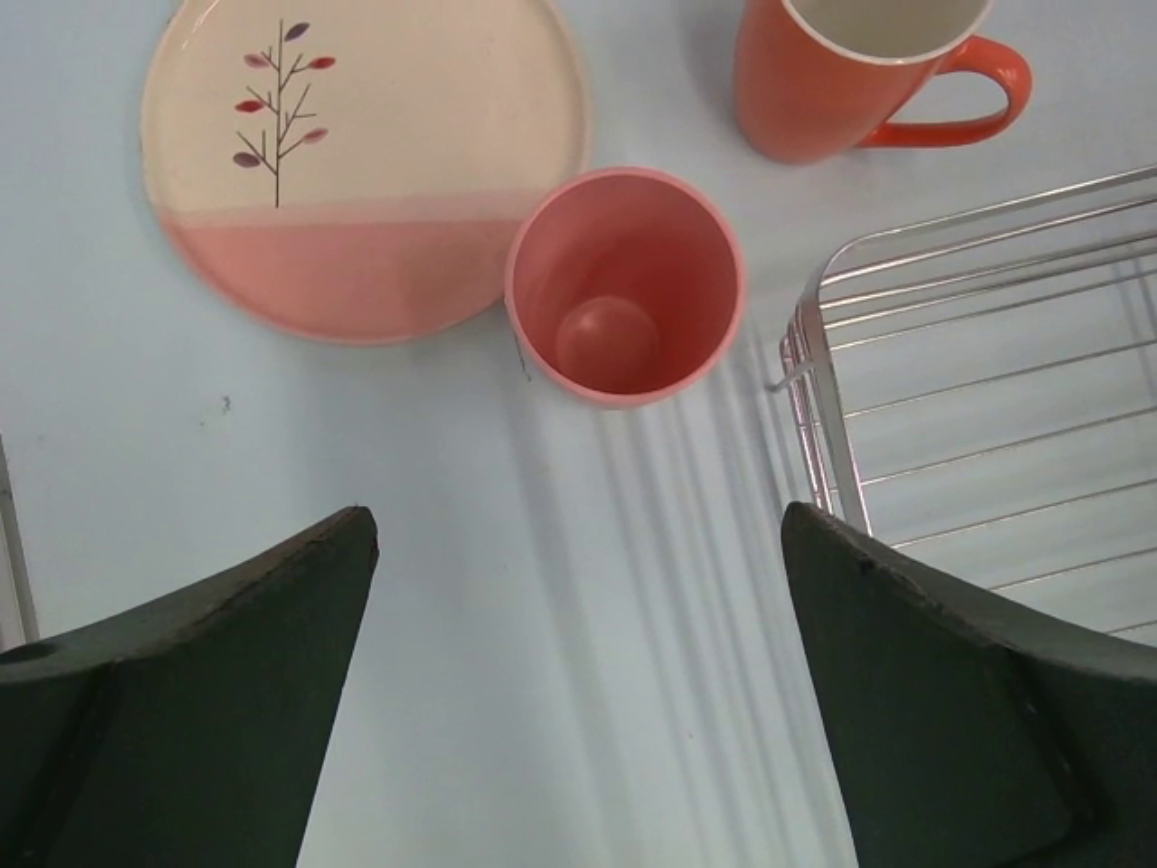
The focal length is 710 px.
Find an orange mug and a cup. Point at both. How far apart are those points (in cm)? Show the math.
Orange mug: pixel (825, 67), depth ≈ 25.2 cm
Cup: pixel (624, 270), depth ≈ 30.2 cm
Offset in the image plane ≈ 9.3 cm
Depth offset = 30.2 − 25.2 = 5.0 cm
Straight-line distance = √(offset in the image plane² + depth offset²) = √(9.3² + 5.0²) = 10.6 cm
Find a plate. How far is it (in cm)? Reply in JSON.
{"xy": [351, 154], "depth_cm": 33.2}
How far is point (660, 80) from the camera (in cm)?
34.2
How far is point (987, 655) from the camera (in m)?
0.074
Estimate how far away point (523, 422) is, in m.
0.330
